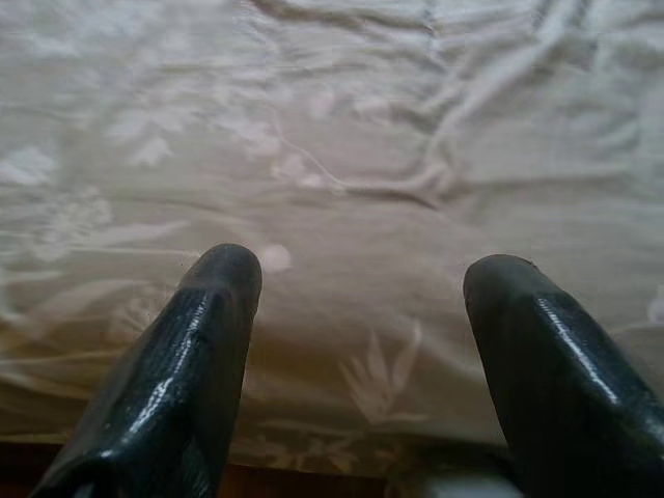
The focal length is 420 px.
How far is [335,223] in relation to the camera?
0.274m

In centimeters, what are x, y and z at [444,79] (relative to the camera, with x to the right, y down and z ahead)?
(9.5, -13.9, 34.1)

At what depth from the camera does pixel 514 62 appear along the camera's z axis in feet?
1.131

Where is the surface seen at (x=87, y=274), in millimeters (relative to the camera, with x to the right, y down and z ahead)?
(-157, 17, 271)

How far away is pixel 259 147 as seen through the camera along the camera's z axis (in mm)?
313

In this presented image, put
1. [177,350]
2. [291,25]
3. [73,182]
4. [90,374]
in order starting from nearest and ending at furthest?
[177,350] → [90,374] → [73,182] → [291,25]

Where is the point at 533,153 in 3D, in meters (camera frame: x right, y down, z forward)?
(0.146, -0.068, 0.294)

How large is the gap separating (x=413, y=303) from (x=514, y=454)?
0.166 m

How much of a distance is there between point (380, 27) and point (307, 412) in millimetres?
337

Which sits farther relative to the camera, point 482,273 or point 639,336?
point 639,336

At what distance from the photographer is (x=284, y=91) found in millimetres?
345

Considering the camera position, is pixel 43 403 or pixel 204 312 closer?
pixel 204 312

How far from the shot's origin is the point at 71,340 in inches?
10.39

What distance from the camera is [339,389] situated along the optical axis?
9.70 inches

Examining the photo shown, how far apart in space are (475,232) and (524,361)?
20.3 cm

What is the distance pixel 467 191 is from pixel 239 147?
0.169 meters

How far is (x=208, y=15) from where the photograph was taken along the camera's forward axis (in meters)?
0.414

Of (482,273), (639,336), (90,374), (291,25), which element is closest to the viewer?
(482,273)

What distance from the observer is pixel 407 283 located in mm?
251

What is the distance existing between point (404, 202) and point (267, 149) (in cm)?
11.1

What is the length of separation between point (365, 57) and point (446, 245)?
7.79 inches

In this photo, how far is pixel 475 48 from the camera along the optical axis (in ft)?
1.177

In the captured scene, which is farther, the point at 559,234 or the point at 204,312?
the point at 559,234
